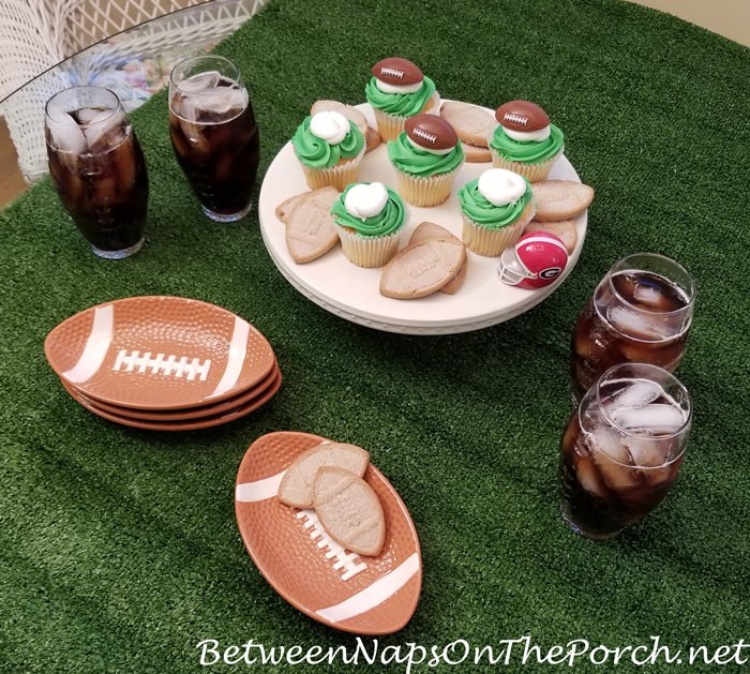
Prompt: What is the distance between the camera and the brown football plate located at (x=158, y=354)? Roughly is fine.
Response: 1.08 m.

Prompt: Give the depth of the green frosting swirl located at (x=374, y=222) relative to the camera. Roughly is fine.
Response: 1.05 m.

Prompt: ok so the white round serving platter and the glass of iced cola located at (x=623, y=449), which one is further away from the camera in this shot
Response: The white round serving platter.

